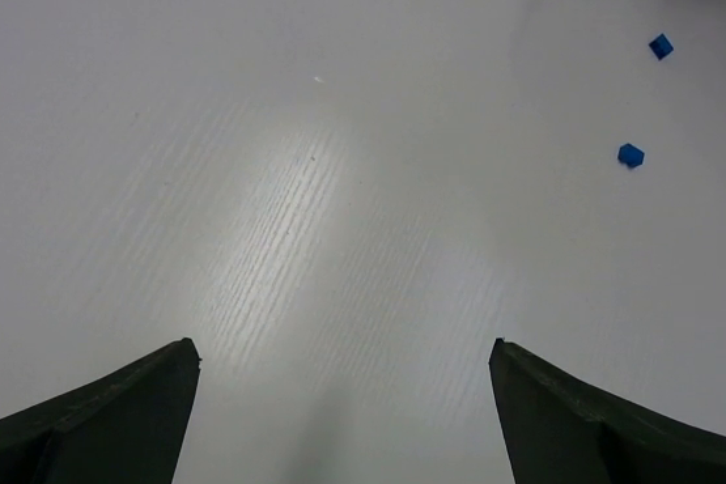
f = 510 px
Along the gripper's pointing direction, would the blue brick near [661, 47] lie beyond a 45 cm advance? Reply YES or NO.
NO.
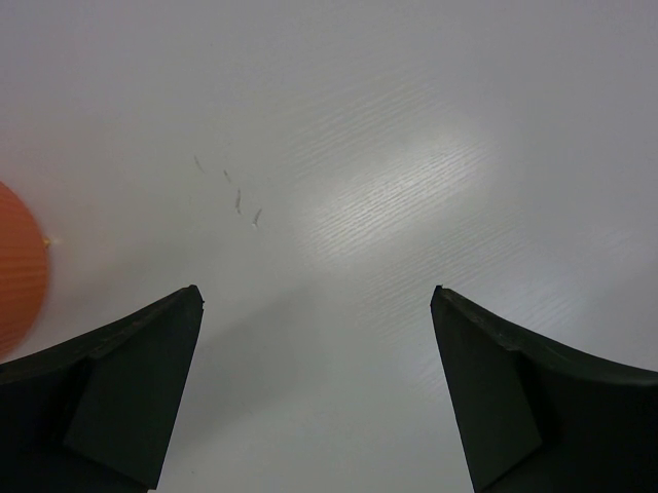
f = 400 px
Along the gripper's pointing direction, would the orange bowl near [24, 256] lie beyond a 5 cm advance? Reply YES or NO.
YES.
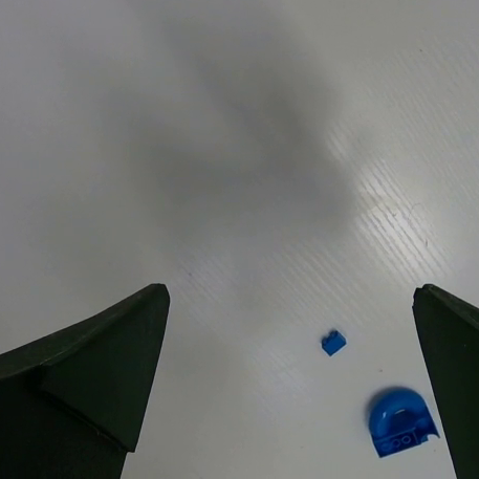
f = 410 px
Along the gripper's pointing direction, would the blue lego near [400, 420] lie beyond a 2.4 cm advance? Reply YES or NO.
NO.
